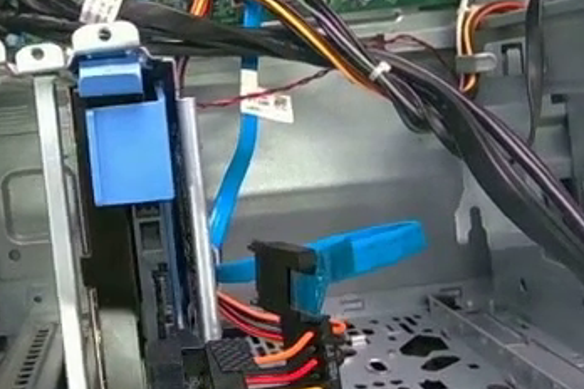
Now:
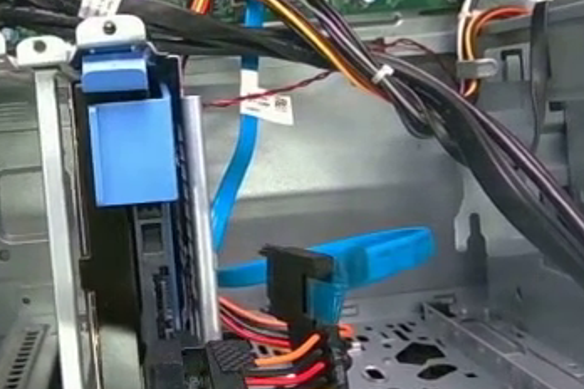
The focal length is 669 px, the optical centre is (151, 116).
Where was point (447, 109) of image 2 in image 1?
[444, 105]
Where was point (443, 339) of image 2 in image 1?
[448, 331]
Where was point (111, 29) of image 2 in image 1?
[106, 35]
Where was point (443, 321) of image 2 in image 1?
[448, 313]
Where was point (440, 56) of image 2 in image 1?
[439, 51]
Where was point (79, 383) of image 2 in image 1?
[83, 379]
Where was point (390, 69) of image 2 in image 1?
[387, 66]
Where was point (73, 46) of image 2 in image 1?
[71, 51]
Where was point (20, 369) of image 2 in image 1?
[32, 365]
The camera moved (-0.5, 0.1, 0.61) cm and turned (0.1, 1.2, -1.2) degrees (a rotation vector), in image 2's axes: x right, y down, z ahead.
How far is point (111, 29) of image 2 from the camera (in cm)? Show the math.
Same point in image 1: (106, 35)
Lens distortion: small
Without the rotation = (106, 35) rotated by (-0.1, -1.2, 1.2) degrees = (94, 35)
Shift in x = 94 - 111 = -17 px
Pixels from centre = 94 - 151 = -57 px
Depth = (focal length × move right - pixels from centre × move ahead) / shift = (669 × (-0.5) - (-57) × 0.61) / (-17) = (-334.5 - (-34.77)) / (-17) = -299.73 / (-17) = 17.6 cm
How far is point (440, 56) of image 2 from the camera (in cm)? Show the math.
Same point in image 1: (439, 51)
Lens distortion: small
Without the rotation = (439, 51) rotated by (-0.1, -1.2, 1.2) degrees = (424, 59)
Shift in x = 424 - 440 = -16 px
Pixels from centre = 424 - 151 = 273 px
Depth = (focal length × move right - pixels from centre × move ahead) / shift = (669 × (-0.5) - 273 × 0.61) / (-16) = (-334.5 - 166.53) / (-16) = -501.03 / (-16) = 31.3 cm
